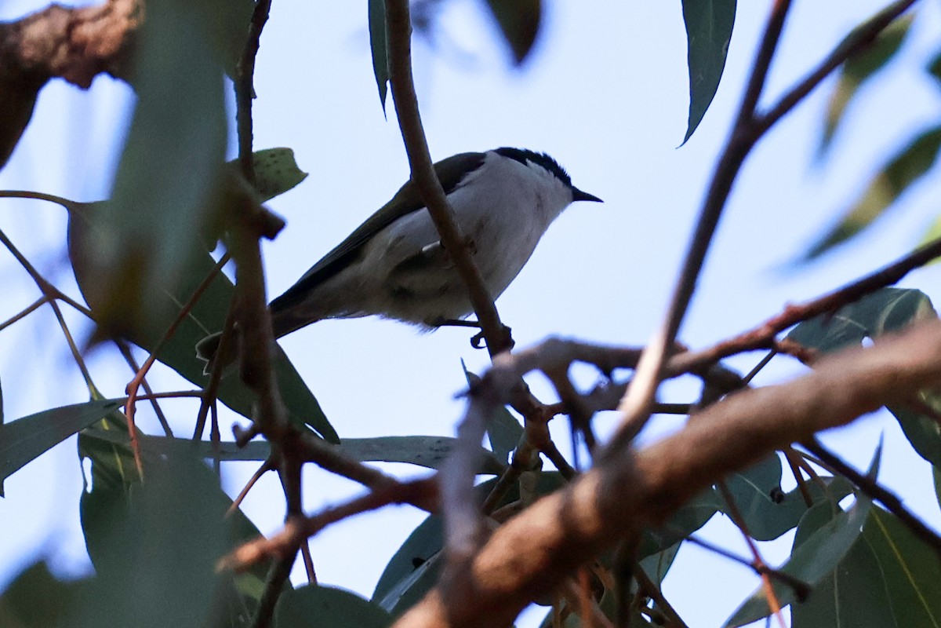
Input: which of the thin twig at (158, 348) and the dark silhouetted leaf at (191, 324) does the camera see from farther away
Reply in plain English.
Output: The dark silhouetted leaf is more distant.
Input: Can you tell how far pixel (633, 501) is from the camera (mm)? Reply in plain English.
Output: It's roughly 304 millimeters from the lens.
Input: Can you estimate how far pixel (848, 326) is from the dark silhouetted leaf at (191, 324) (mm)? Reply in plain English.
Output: Somewhere around 206 millimeters.
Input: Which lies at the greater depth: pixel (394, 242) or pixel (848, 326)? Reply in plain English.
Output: Pixel (394, 242), I'd say.
